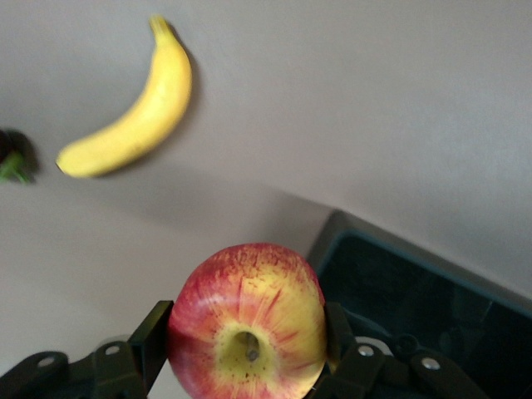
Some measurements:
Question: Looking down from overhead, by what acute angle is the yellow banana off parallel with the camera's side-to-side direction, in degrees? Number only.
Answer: 52

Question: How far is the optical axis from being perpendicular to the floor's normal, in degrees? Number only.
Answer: 76

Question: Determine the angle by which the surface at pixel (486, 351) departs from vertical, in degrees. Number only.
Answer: 89

